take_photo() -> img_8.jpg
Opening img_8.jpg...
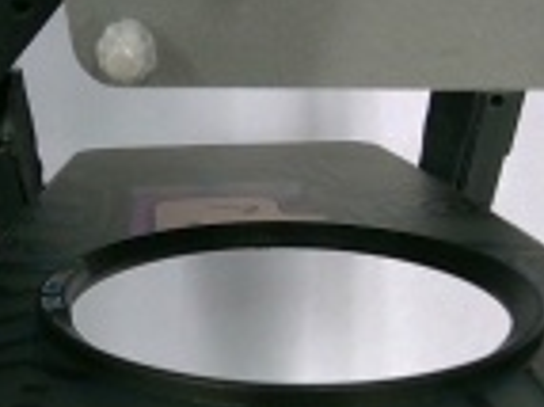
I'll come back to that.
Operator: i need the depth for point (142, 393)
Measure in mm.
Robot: ~75 millimetres.
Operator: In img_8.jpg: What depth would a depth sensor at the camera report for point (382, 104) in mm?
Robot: ~272 millimetres.
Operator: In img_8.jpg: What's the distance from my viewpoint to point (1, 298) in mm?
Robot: ~96 millimetres.
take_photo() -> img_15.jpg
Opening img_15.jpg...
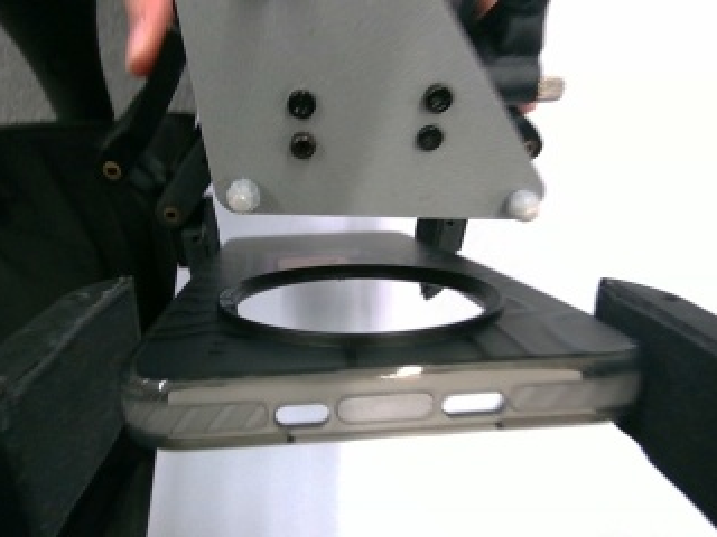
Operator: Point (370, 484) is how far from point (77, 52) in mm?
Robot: ~427 millimetres.
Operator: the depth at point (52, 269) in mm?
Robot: ~262 millimetres.
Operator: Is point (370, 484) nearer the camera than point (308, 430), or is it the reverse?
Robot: Point (308, 430).
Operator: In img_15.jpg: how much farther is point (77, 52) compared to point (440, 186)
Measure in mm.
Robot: ~295 millimetres.
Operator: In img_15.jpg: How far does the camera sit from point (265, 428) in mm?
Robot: ~62 millimetres.
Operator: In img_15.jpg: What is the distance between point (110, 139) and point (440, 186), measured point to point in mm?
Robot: ~98 millimetres.
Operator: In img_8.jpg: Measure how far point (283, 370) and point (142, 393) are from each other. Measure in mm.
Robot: ~172 millimetres.
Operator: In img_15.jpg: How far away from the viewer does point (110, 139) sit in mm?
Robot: ~140 millimetres.
